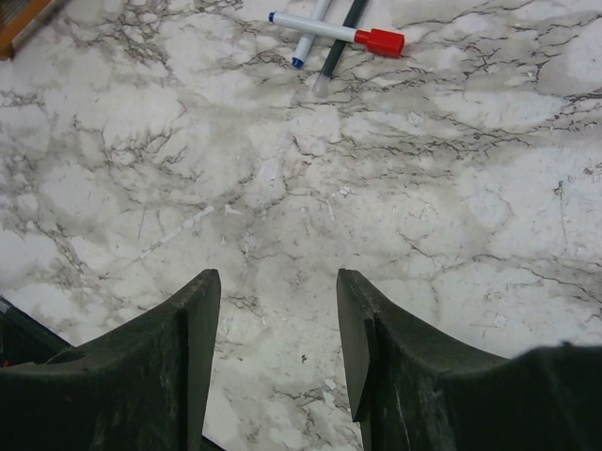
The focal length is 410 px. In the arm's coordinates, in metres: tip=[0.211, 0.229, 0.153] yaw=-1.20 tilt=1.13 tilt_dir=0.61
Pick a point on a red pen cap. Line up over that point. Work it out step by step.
Red pen cap: pixel (382, 41)
Where the gripper would land: (380, 291)
Error right in the picture ≈ 0.015 m
Error up in the picture ≈ 0.169 m
Picture right, in the arm's axes = (cos(yaw), sin(yaw)) = (cos(-1.20), sin(-1.20)) = (0.362, -0.932)
Picture up, in the arm's axes = (-sin(yaw), cos(yaw)) = (0.932, 0.362)
Move = error right × picture right + error up × picture up = 0.015 × (0.362, -0.932) + 0.169 × (0.932, 0.362) = (0.163, 0.047) m
New position = tip + move = (0.211, 0.229) + (0.163, 0.047) = (0.374, 0.276) m
Length of the move = √(0.163² + 0.047²) = 0.170 m
Lined up before moving (within 0.02 m)? 0.170 ≥ 0.02, so no
